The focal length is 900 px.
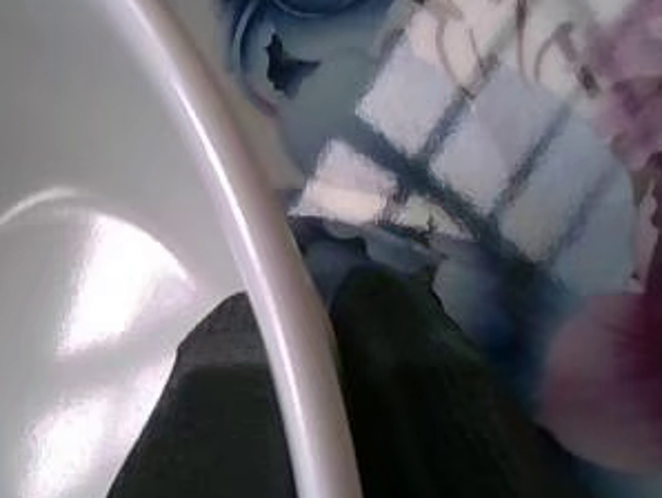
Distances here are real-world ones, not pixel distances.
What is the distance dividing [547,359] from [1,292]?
0.076 metres

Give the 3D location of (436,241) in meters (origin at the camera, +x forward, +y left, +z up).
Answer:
(0.113, -0.013, 0.001)

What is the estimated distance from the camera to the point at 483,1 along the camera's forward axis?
0.379 feet

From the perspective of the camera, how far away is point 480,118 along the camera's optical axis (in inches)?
4.47

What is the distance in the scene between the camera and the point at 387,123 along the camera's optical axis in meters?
0.119

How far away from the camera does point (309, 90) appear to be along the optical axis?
12.5cm

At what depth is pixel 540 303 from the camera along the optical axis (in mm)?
106

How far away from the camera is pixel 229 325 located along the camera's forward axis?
73mm

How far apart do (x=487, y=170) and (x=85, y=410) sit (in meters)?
0.063

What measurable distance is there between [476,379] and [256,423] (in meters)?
0.017

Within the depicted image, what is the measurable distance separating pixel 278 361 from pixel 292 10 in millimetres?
80

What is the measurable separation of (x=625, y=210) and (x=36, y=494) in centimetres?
8.7

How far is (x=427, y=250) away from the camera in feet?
0.372

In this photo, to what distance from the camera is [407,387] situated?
66mm

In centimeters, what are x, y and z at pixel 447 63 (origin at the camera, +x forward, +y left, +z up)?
(11.7, -1.5, 2.4)

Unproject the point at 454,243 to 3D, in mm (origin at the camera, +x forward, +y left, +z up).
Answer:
(112, -15, 1)

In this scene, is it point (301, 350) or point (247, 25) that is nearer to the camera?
point (301, 350)

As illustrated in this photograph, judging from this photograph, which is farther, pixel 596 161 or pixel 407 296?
pixel 596 161

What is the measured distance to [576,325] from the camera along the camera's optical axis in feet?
0.341

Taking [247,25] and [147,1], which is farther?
[247,25]

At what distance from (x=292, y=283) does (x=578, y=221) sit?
0.179 feet
